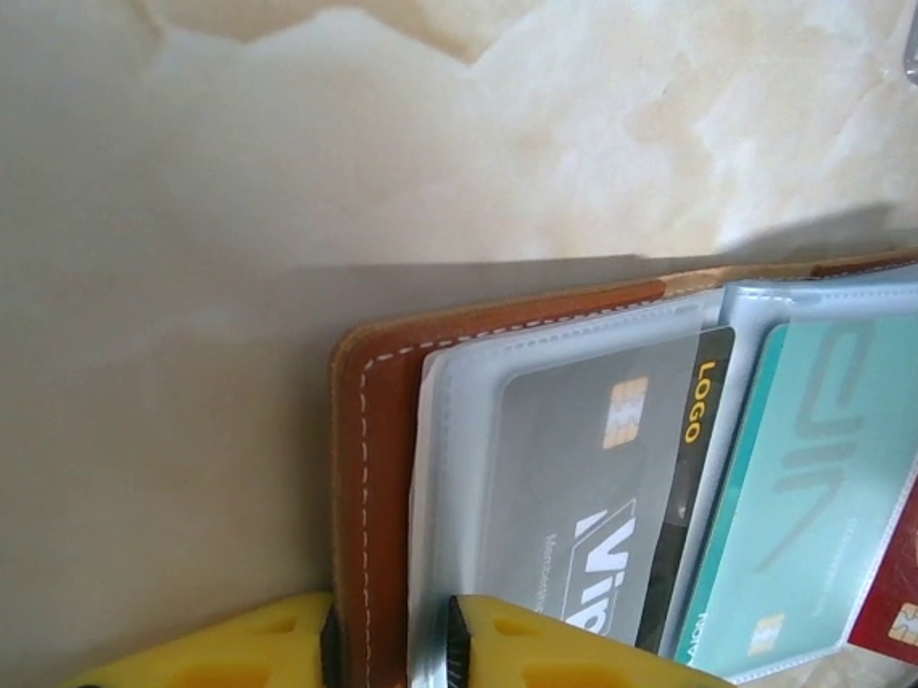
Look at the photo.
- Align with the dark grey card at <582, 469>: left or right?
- Right
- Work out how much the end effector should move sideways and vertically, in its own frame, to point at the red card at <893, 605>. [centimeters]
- Right: 12.8 cm and down: 4.8 cm
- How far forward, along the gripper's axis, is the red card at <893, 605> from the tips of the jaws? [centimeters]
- 5.3 cm
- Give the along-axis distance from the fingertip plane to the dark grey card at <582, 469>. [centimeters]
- 1.3 cm
